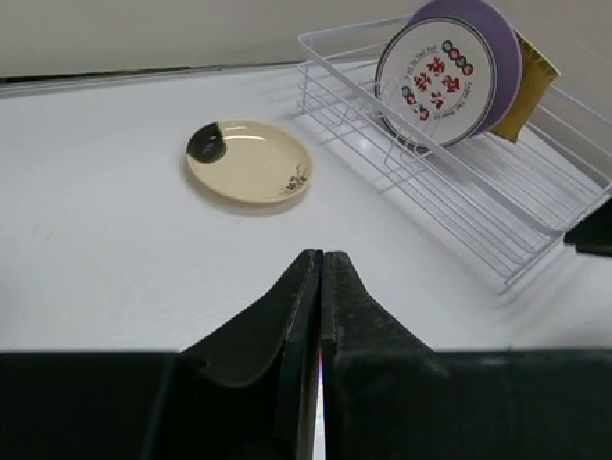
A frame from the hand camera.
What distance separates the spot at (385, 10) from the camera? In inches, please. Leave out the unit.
37

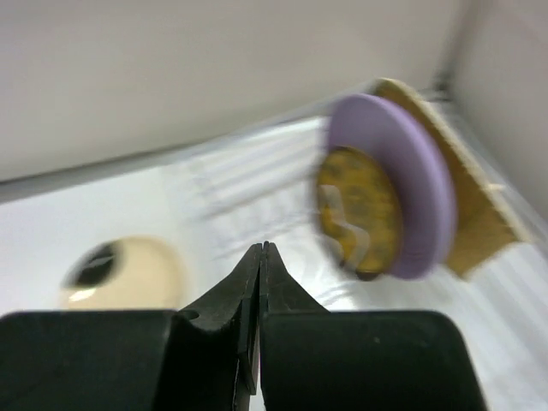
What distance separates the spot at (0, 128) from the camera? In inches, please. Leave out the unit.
19

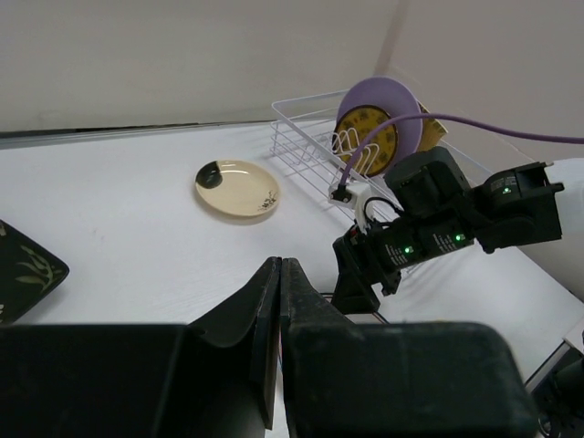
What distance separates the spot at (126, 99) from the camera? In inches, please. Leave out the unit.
26

